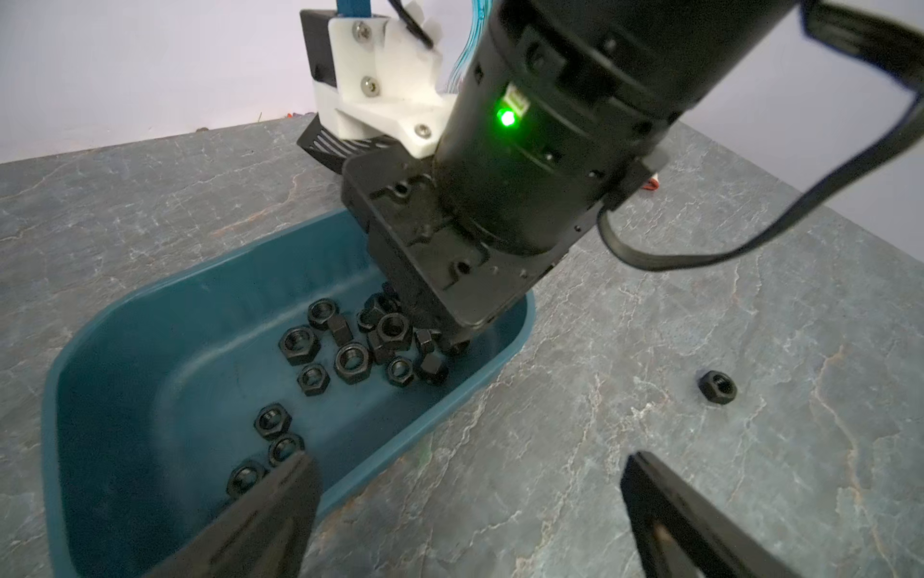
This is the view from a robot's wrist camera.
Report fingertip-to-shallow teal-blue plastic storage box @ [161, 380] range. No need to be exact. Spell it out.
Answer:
twenty-three centimetres
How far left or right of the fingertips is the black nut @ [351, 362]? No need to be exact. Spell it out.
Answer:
left: eight centimetres
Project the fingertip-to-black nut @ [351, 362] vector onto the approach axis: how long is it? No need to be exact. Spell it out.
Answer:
thirteen centimetres
